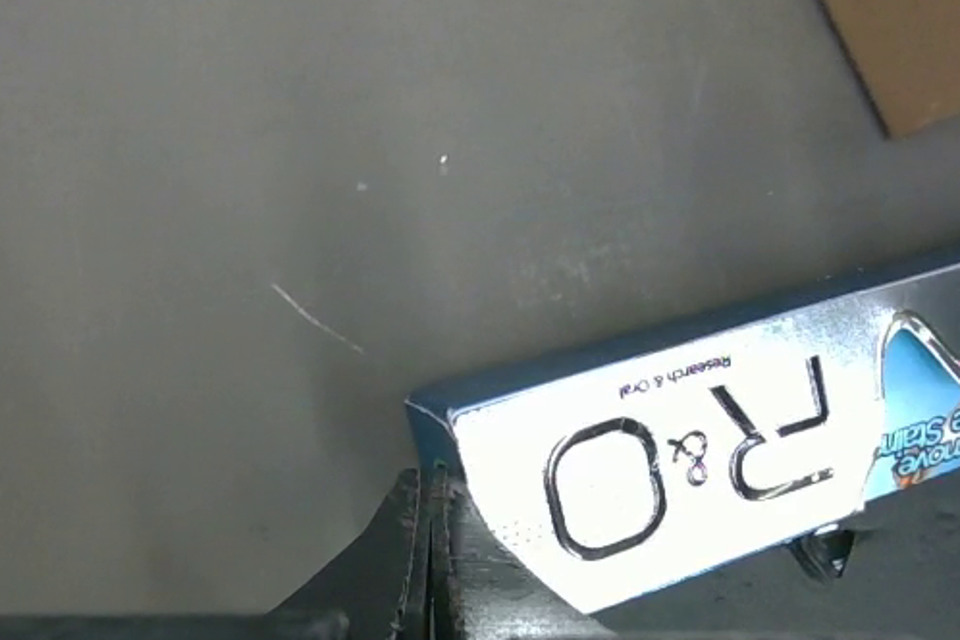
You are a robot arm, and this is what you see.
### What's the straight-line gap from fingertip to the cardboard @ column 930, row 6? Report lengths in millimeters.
Approx. 161 mm

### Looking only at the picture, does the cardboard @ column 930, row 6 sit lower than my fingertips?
No

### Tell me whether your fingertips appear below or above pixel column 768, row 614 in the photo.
Above

